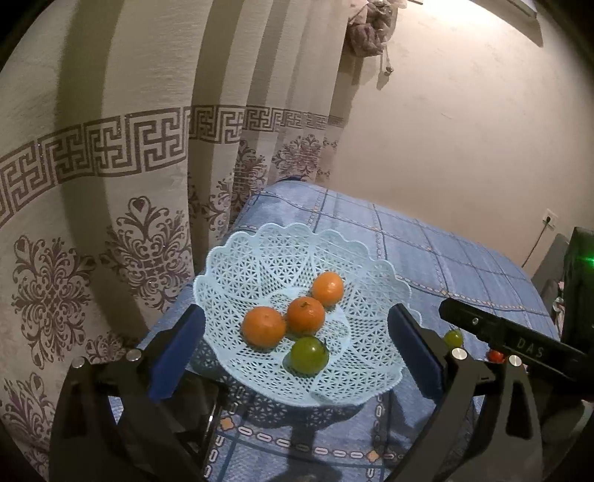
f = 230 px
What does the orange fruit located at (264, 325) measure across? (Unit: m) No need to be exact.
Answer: 0.04
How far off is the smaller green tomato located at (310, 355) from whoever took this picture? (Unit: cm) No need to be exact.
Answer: 17
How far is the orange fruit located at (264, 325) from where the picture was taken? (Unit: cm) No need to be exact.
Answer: 19
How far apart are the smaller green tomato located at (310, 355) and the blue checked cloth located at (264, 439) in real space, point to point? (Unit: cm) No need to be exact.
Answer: 8
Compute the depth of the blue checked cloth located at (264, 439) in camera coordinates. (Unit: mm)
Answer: 129
